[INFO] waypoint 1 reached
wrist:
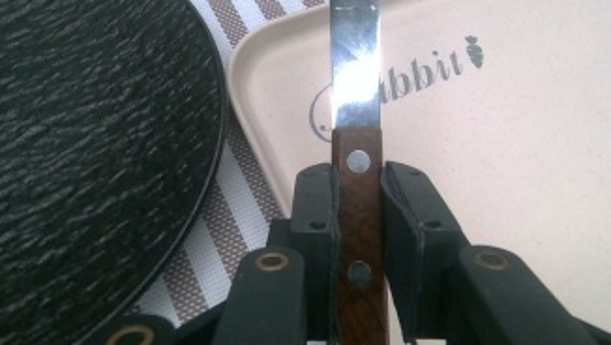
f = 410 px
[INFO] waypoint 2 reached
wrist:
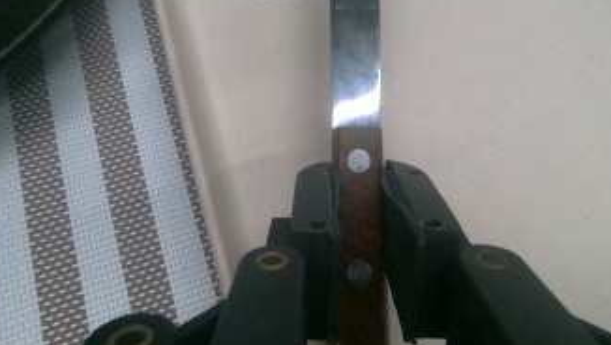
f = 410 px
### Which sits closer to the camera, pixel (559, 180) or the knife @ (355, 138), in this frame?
knife @ (355, 138)

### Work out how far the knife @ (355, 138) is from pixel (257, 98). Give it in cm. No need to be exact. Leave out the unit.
5

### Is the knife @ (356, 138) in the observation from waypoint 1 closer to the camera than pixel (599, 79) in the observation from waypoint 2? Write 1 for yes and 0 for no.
1

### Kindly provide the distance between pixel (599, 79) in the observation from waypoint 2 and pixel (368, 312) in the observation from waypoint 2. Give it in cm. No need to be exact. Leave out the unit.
13

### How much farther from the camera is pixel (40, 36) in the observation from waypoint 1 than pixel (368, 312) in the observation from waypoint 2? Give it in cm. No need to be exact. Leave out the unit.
10

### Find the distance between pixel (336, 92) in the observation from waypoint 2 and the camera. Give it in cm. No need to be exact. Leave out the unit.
10

